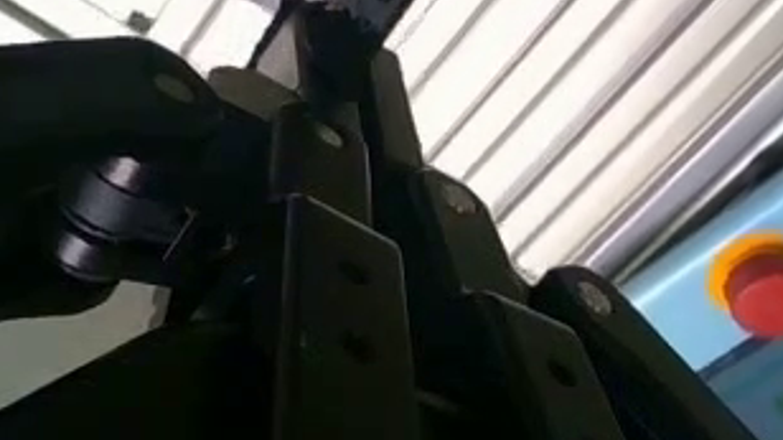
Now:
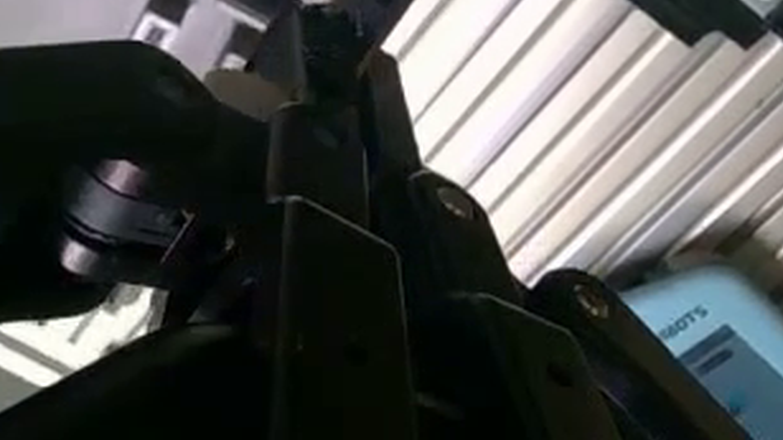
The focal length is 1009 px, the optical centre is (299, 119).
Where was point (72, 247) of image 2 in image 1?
on the gripper
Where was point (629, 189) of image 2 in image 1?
out of view
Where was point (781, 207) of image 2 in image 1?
out of view
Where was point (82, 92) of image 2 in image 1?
on the gripper
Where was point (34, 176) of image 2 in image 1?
on the gripper
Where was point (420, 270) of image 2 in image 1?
on the gripper
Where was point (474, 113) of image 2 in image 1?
out of view
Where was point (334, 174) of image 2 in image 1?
on the gripper
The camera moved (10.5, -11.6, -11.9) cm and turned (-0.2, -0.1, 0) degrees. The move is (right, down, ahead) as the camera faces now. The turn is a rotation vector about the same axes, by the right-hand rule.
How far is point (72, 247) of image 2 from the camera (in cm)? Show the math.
Match in image 1: it moves with the camera, so can't triangulate
Depth ≈ 10.2 cm
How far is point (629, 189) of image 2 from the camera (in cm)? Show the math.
Match in image 1: out of view, so can't triangulate
Depth ≈ 44.5 cm
